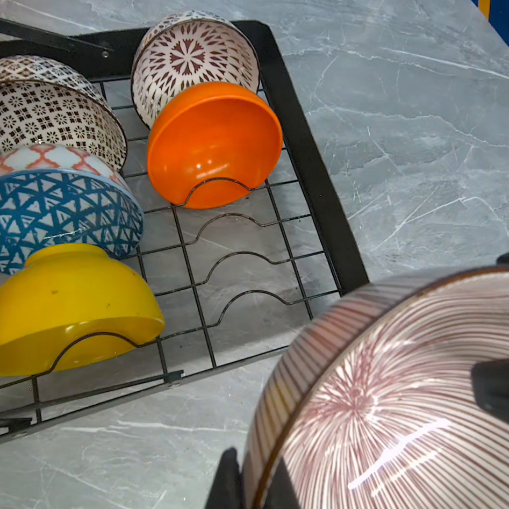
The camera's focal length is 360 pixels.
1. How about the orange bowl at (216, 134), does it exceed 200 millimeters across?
nope
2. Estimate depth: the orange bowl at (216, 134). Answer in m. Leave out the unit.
0.307
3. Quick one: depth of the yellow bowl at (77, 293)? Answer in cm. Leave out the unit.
19.7
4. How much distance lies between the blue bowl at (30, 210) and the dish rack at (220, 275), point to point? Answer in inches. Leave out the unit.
6.2
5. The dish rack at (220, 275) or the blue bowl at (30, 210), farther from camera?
dish rack
